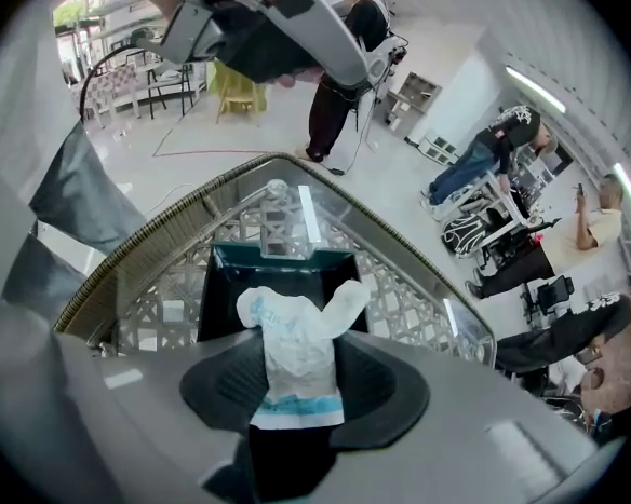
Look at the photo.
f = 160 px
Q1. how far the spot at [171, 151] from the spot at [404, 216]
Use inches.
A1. About 88.2 inches.

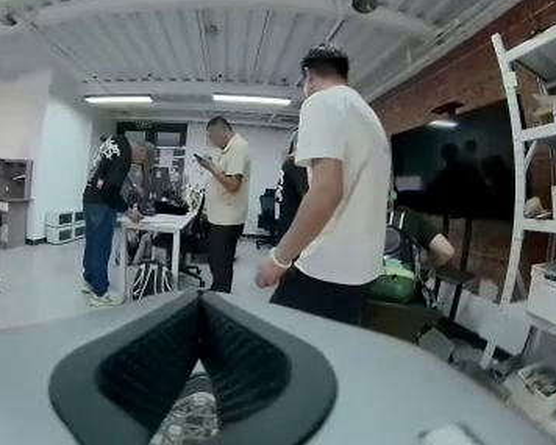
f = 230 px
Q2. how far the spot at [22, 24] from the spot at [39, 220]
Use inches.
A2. About 111.7 inches.

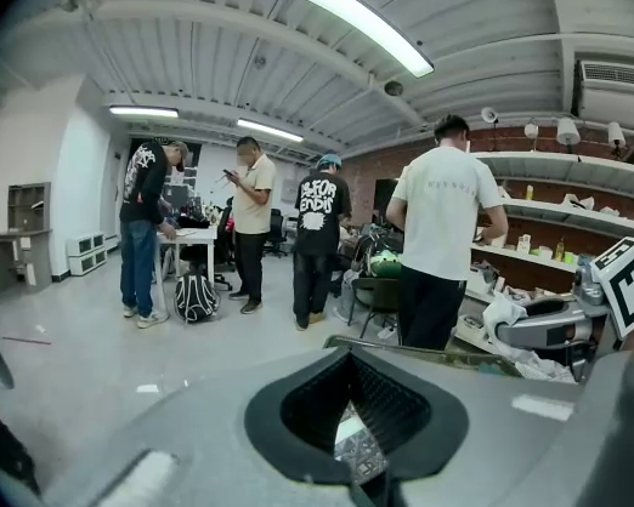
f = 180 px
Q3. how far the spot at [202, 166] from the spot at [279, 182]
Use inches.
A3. About 82.7 inches.

